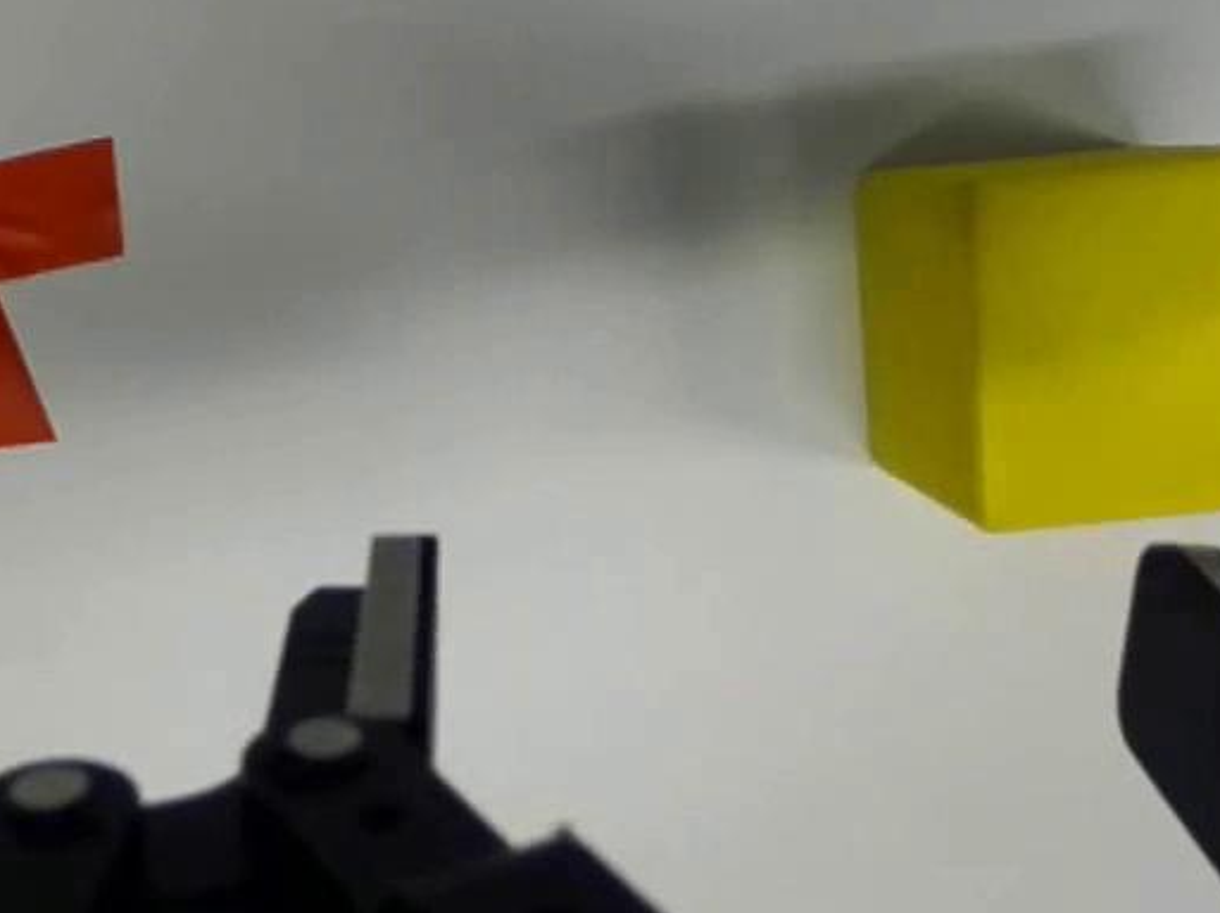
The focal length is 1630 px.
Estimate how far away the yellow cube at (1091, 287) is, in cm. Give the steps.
True size ≈ 5.1 cm
Edges: (1084, 149), (1105, 520)
Size in pixels = √((1105 - 1084)² + (520 - 149)²) = 372 px
Depth = focal length × true size / size in pixels = 1630 × 5.1 / 372 = 22.3 cm
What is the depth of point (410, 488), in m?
0.269
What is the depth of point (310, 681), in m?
0.134
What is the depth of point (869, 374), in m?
0.269
